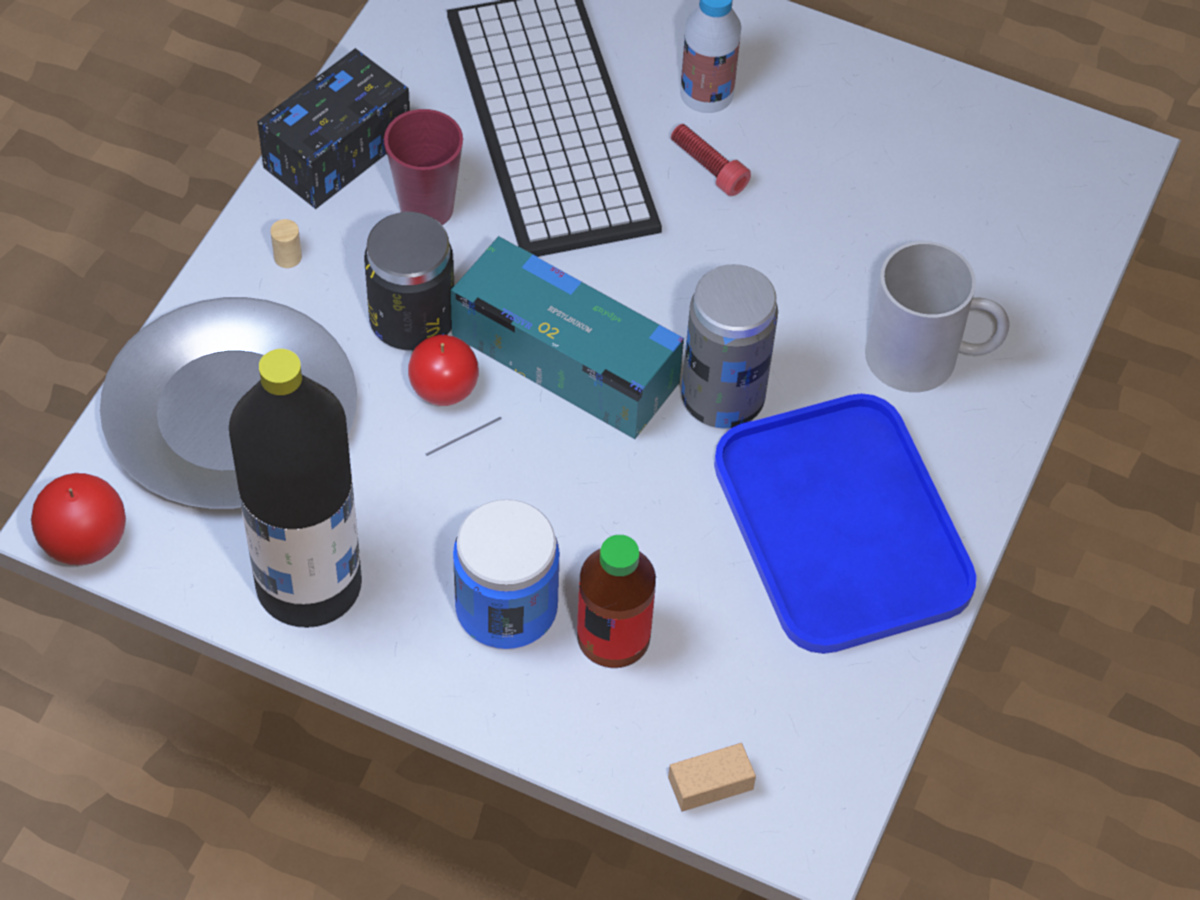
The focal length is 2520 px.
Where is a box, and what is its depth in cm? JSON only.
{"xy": [332, 127], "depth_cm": 225.1}
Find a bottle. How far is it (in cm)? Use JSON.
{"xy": [710, 56], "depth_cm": 229.5}
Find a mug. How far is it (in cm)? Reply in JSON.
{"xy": [925, 339], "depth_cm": 212.8}
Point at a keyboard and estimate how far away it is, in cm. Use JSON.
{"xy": [552, 125], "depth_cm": 232.5}
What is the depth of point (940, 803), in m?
2.732
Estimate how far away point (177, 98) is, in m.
3.241
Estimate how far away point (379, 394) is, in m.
2.177
